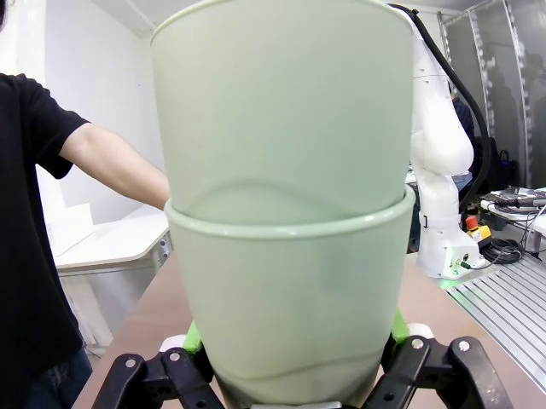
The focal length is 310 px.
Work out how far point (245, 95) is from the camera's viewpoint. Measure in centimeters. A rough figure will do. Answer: 6cm
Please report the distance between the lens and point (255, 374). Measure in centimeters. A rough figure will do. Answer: 9cm
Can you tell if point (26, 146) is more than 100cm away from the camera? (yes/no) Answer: No
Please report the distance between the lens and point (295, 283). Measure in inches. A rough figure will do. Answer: 3in
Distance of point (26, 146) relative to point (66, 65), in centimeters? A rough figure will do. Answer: 183cm
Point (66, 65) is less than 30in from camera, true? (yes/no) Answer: No
